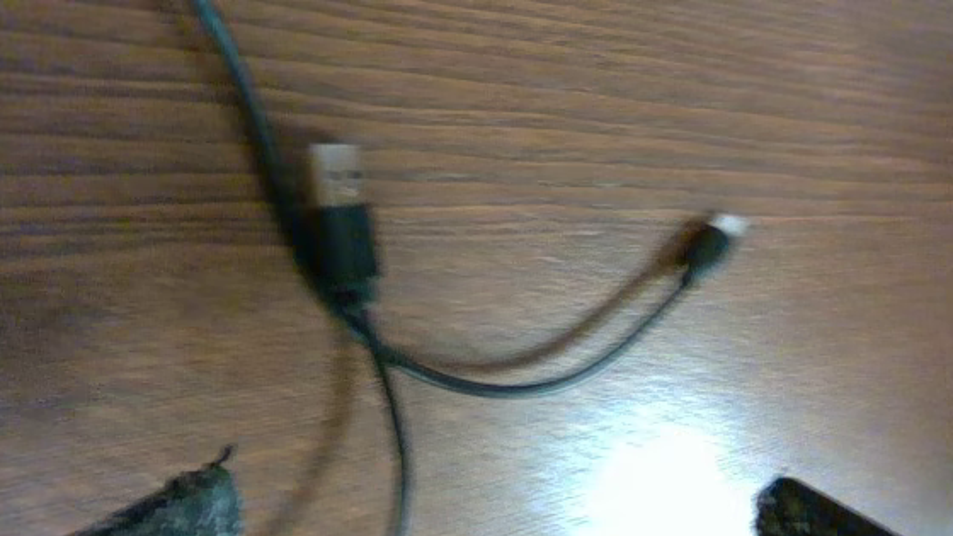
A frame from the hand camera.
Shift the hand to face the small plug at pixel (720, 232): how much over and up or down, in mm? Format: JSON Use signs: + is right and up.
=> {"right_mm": 63, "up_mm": 20}
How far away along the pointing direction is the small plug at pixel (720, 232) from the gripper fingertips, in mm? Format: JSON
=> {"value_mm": 88}
